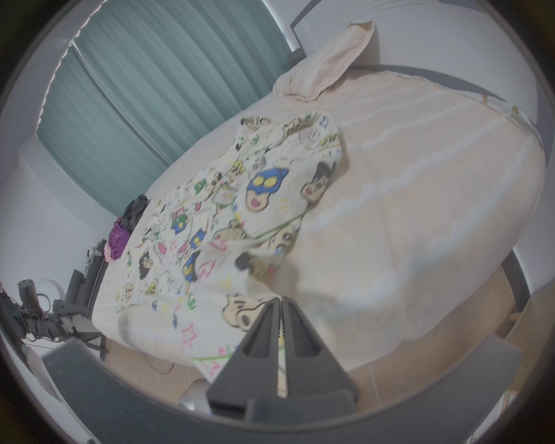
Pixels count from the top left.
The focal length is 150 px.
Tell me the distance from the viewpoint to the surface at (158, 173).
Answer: About 1505 millimeters.
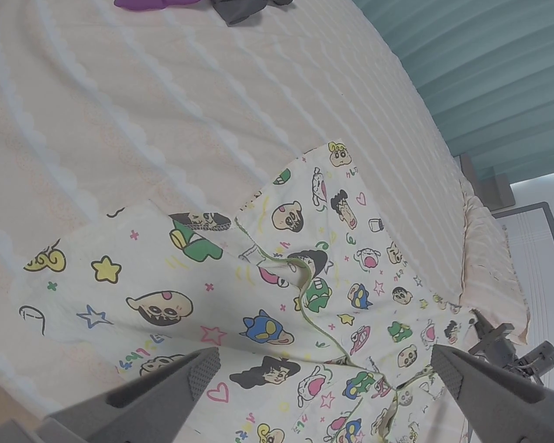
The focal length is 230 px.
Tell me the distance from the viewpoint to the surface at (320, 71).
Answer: About 413 millimeters.
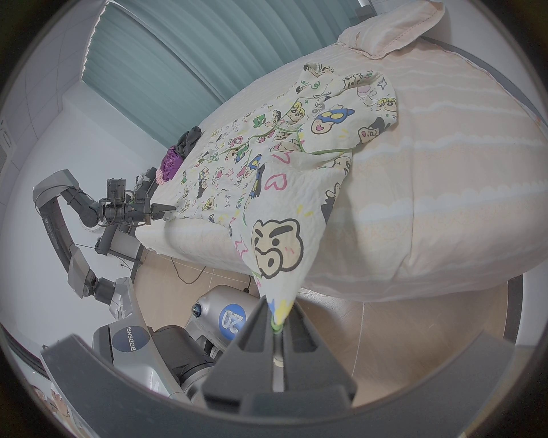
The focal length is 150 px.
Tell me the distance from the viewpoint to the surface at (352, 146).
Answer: About 156 millimeters.
